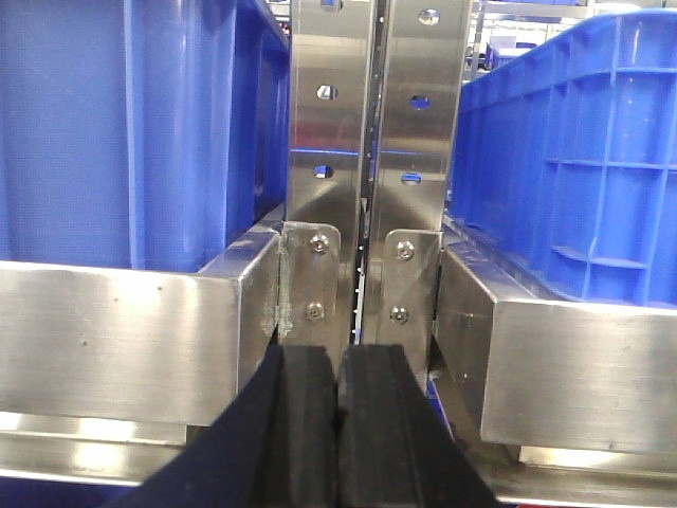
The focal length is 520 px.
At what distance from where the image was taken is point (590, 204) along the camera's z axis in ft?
0.945

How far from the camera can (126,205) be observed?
0.870 ft

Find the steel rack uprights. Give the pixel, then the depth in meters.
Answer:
(365, 159), 0.336 meters

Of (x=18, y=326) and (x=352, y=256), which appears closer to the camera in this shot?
(x=18, y=326)

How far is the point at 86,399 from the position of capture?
0.771 ft

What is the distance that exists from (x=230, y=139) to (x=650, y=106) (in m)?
0.222

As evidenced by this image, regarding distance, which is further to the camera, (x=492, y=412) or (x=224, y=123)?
(x=224, y=123)

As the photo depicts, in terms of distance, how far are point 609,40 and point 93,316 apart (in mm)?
288

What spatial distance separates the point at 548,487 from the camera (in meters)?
0.265

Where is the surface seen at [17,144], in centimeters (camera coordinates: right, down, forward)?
(-15.3, -4.3, 25.9)

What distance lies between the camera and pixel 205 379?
0.233 metres

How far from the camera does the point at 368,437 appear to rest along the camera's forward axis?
8.0 centimetres

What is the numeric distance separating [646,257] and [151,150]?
0.264 m

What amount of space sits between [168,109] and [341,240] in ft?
0.461

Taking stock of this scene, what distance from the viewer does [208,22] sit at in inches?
10.52

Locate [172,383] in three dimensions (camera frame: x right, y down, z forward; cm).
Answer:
(-6.8, 6.8, 23.3)

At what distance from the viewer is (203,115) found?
0.896ft
